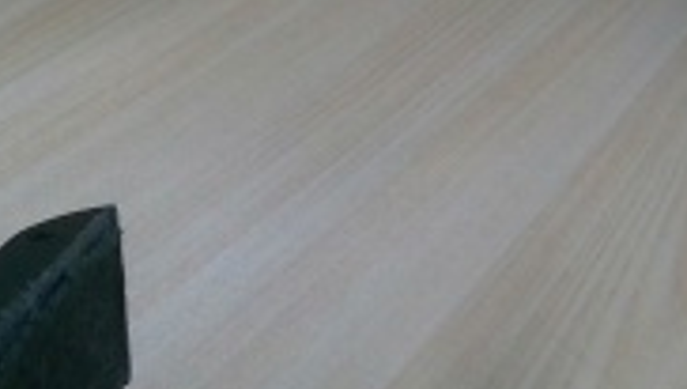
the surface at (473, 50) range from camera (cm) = 21.4
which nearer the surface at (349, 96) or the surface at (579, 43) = surface at (349, 96)
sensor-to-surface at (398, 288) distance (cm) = 16.6
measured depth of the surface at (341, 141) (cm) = 18.6
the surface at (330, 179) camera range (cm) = 17.9
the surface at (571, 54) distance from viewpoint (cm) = 22.2
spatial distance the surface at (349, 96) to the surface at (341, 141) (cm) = 1.5
